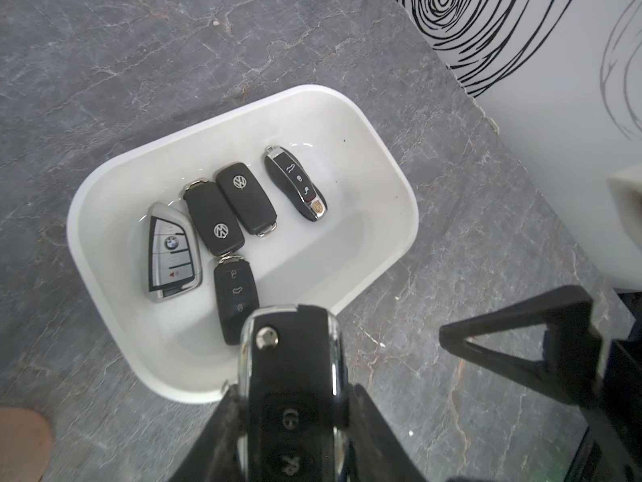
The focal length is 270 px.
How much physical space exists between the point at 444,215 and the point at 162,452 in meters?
0.360

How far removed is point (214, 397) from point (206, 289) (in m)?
0.091

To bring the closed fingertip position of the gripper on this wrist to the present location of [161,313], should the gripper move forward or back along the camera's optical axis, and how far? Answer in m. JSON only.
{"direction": "forward", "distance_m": 0.112}

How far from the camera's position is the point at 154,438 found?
189mm

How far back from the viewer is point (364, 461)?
66mm

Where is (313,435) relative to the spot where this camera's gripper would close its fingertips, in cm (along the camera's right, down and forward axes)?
(0.8, 0.2, -1.5)

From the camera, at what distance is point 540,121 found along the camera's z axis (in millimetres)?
435

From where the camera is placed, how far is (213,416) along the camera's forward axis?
7.5cm

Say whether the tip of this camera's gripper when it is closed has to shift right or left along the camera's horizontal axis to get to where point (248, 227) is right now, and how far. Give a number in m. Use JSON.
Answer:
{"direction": "left", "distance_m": 0.056}

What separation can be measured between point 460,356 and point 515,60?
0.432 meters

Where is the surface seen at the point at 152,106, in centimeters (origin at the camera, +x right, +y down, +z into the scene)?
(-16.7, -12.4, 25.0)

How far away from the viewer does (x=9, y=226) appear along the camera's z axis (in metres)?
0.185

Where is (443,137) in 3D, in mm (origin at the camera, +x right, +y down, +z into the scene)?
(161, -131, 384)

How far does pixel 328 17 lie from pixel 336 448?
0.443m

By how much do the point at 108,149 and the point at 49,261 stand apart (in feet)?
0.334

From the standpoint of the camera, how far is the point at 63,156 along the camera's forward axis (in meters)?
0.211

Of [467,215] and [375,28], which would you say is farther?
[375,28]

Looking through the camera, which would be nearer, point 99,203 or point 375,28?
point 99,203

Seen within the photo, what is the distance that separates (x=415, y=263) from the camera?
316 mm

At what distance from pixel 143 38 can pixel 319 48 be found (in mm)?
202

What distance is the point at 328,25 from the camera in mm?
362

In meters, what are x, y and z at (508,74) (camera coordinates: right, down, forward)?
(0.275, -0.231, 0.434)

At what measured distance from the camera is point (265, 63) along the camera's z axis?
1.019ft

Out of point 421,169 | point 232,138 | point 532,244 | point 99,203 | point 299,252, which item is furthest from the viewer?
point 532,244

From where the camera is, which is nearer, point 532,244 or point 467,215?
point 467,215

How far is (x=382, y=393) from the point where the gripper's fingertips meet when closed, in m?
0.201

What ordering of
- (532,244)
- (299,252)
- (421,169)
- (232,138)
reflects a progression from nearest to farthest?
(232,138)
(299,252)
(421,169)
(532,244)
